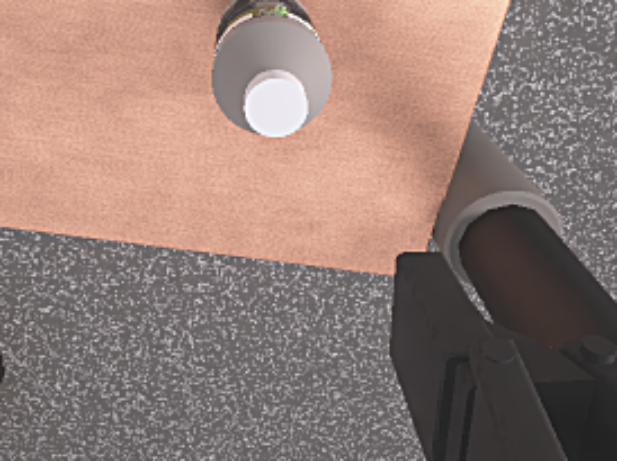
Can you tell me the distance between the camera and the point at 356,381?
1.922 meters

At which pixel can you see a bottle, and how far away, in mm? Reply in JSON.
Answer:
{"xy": [269, 64], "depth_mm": 291}

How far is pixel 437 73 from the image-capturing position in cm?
42.5

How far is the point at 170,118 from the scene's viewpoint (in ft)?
1.381

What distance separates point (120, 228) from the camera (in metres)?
0.466

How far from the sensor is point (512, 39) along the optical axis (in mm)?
1393

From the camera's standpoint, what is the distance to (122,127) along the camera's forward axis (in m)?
0.421
